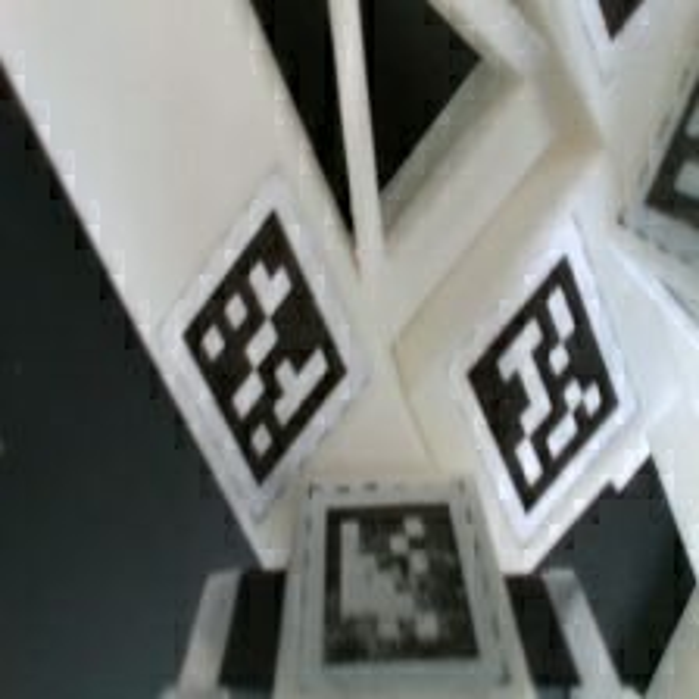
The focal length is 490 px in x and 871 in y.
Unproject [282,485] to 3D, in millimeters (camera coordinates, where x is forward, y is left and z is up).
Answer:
(89, 13, -14)

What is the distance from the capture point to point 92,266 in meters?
0.178

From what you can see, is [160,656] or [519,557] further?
[160,656]

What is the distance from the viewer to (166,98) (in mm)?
77

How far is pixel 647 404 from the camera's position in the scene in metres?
0.090

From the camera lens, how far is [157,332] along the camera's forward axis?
8.3 cm

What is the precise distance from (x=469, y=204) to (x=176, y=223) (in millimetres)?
52

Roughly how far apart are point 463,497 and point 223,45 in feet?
0.179

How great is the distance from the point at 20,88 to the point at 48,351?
0.125 metres

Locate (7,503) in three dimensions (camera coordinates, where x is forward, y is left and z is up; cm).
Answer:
(19.2, 13.5, -3.5)

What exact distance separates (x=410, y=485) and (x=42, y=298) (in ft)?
0.514

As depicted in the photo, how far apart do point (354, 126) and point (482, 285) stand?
2.8 cm

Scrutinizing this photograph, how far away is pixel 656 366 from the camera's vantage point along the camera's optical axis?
0.291 feet

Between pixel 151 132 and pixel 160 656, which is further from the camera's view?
pixel 160 656

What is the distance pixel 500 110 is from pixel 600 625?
17.8cm

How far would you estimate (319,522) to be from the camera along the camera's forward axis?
0.244 ft

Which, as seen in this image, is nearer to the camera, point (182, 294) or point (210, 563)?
point (182, 294)

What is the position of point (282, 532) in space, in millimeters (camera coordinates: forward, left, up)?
(91, 13, -19)

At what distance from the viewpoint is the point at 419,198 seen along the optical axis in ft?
0.314

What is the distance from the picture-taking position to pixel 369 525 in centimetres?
7.4

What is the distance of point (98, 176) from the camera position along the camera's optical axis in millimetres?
79
